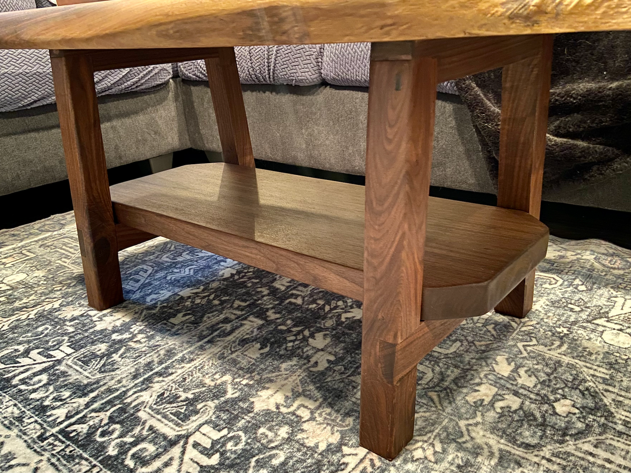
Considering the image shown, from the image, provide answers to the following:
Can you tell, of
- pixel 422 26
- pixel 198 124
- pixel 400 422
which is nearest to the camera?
pixel 422 26

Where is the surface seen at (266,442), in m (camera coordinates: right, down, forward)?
(-0.07, 0.29, 0.75)

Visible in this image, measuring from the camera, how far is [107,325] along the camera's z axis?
1093mm

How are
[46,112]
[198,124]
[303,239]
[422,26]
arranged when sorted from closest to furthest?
[422,26]
[303,239]
[46,112]
[198,124]

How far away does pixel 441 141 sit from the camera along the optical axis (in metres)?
1.50

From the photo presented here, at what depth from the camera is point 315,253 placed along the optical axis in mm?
795

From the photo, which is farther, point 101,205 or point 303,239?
point 101,205

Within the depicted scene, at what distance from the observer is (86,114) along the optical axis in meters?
1.05

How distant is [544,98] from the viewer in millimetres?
898

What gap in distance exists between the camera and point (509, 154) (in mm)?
939

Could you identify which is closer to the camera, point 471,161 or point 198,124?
point 471,161

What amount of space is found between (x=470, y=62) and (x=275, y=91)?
125 cm

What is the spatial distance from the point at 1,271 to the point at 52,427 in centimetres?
73

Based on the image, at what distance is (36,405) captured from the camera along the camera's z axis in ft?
2.78

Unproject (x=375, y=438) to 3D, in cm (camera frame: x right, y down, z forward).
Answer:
(8, 27, 73)

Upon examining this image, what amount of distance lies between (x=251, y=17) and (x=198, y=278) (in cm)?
84

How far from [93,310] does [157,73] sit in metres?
1.17

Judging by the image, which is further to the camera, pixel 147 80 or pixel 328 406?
pixel 147 80

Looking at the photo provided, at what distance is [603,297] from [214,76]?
1.01m

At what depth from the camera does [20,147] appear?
5.52ft

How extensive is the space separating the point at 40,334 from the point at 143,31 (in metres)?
0.69

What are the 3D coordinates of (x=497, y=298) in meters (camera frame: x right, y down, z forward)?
(0.24, 0.08, 0.71)

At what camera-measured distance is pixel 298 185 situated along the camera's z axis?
118 cm
